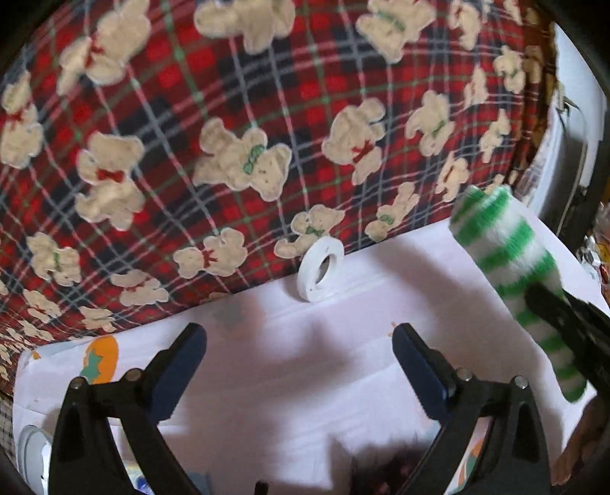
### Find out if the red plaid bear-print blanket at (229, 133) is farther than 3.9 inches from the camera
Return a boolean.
true

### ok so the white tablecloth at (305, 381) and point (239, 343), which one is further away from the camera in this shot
point (239, 343)

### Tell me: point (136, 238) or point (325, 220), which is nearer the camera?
point (136, 238)

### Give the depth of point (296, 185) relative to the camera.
7.1 inches

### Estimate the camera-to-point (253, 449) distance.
5.5 inches

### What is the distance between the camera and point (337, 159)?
6.8 inches

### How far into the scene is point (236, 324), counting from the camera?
9.0 inches

